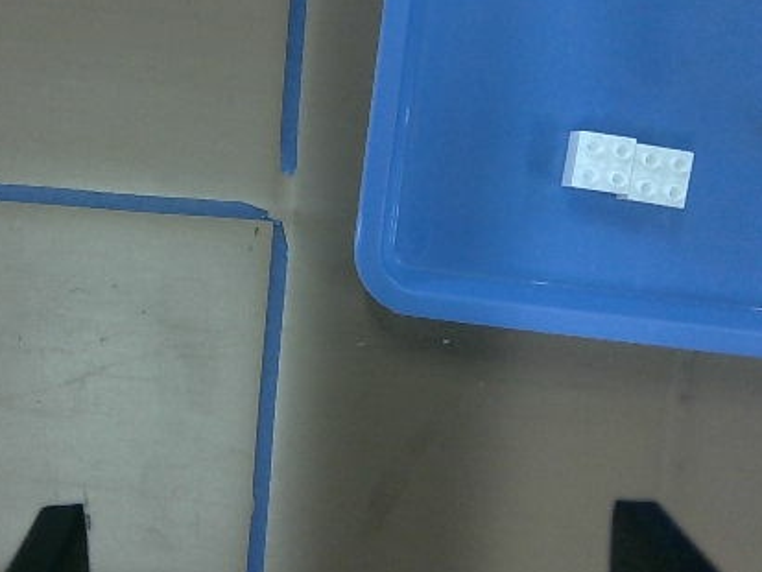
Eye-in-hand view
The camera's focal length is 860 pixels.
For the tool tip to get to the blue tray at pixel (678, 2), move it 21 cm right, 14 cm up and 35 cm forward.
